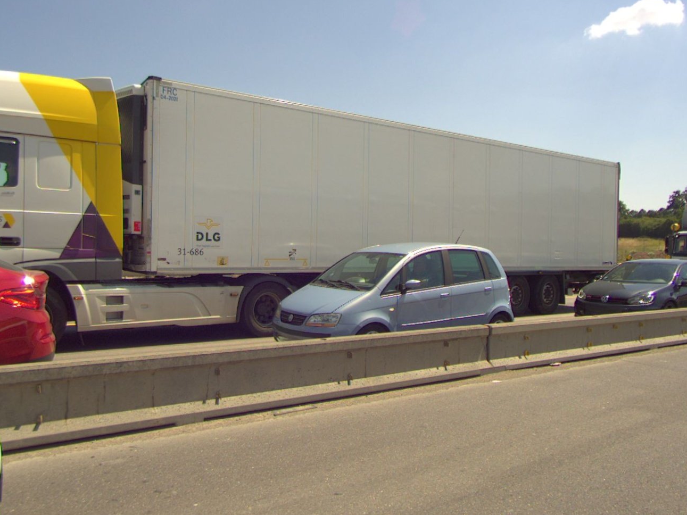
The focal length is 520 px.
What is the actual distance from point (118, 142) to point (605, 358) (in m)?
7.73

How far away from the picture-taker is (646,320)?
9426 millimetres

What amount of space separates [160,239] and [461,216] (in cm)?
685

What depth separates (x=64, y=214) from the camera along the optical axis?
7.03 meters

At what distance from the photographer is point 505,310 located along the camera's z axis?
8.39m

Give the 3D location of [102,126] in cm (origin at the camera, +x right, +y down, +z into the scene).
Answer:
(-353, -185, 734)

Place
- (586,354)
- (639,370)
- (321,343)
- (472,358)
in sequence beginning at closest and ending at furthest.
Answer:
(321,343), (472,358), (639,370), (586,354)

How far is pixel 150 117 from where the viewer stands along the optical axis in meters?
7.95

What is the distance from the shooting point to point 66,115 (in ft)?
22.9

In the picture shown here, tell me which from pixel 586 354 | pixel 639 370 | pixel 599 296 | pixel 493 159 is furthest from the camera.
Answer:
pixel 493 159

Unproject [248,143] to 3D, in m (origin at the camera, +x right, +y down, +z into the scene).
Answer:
(-1.62, -1.86, 8.74)

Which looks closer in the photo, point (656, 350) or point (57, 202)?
point (57, 202)

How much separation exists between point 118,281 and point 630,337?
8.24 metres

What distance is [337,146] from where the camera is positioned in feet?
32.4

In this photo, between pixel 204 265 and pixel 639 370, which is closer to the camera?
pixel 639 370

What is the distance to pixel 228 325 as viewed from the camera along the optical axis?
9.50m

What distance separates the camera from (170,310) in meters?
8.00

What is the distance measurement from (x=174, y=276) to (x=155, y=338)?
46.0 inches

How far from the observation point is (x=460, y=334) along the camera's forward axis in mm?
6652

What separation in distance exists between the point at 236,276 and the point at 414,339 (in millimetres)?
4422

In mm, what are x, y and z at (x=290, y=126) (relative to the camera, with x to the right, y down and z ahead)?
(-945, -2231, 9233)

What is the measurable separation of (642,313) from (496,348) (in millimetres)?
3630

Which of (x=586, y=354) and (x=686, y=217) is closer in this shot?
(x=586, y=354)
